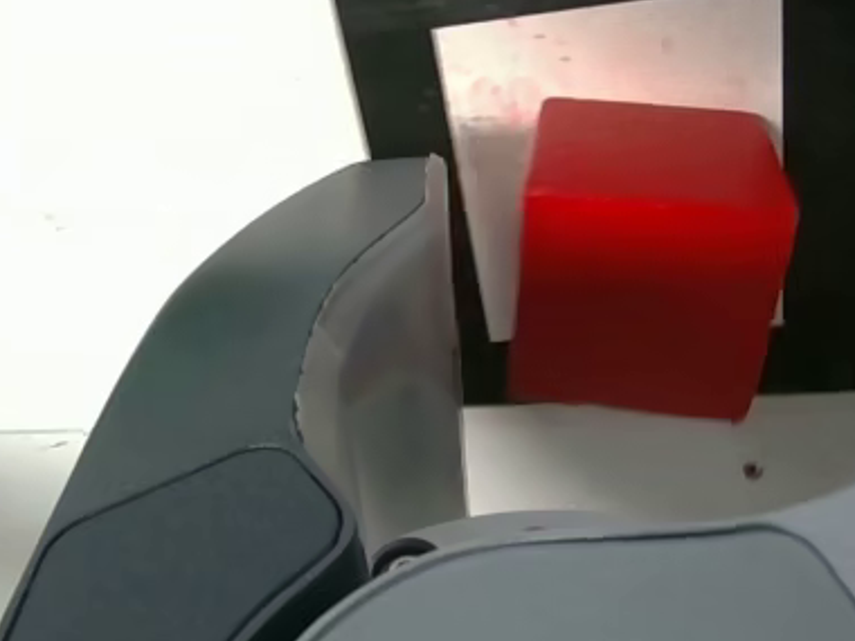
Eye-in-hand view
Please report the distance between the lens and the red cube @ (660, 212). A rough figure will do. around 13 cm
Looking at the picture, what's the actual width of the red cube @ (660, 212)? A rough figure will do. around 4 cm
